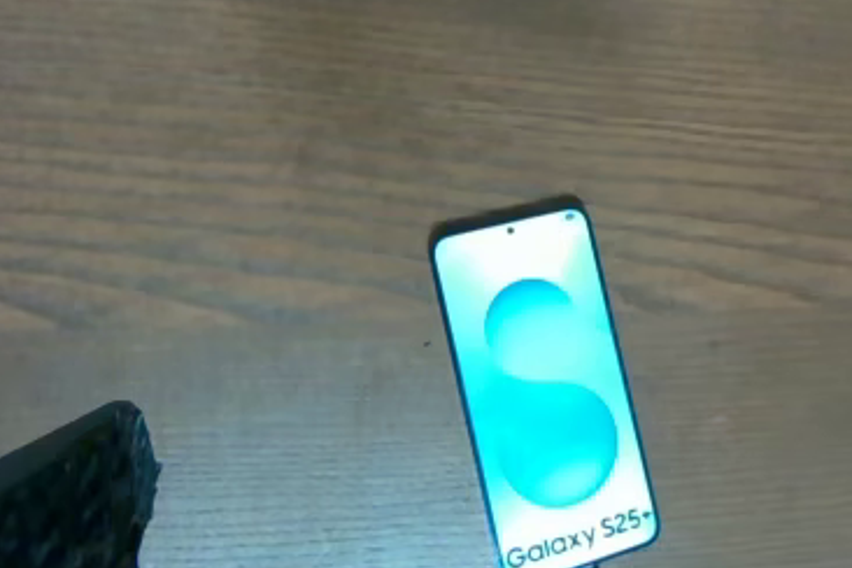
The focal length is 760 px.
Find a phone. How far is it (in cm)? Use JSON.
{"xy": [517, 273], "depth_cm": 33.9}
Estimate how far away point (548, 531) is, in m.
0.330
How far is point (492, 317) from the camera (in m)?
0.335
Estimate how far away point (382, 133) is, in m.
0.341
